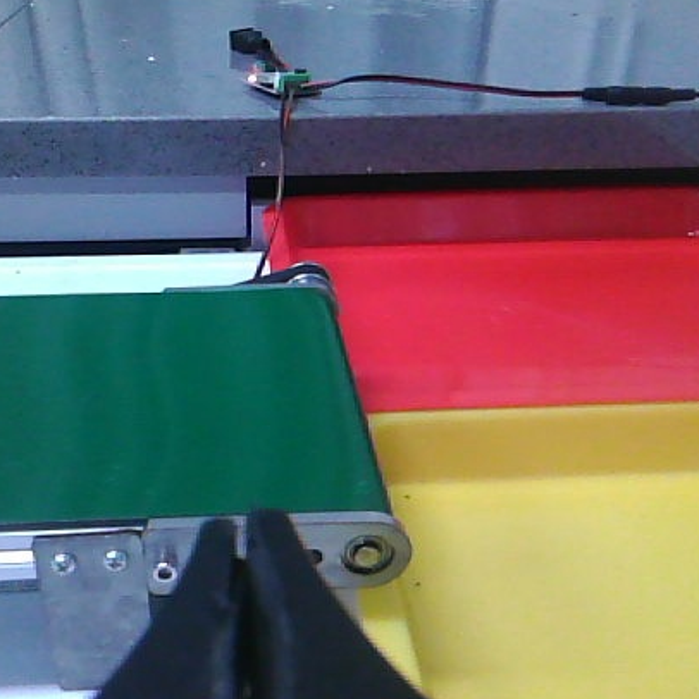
(1) How does the arm need to move the fingertips, in the gripper frame, to reach the yellow tray located at (589,606)? Report lengths in centimetres. Format: JSON Use signs: + is right and up and forward.
Solution: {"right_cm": 12.5, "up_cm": -12.7, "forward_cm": 16.4}
(2) lateral delta fingertips to the red tray located at (524,296)
Report lengths in centimetres. Format: JSON Positive means right.
Solution: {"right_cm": 17.1}
(3) How far does the arm still need to advance before the fingertips are even with the red tray located at (524,296)? Report lengths in centimetres. Format: JSON
Solution: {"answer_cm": 40.7}
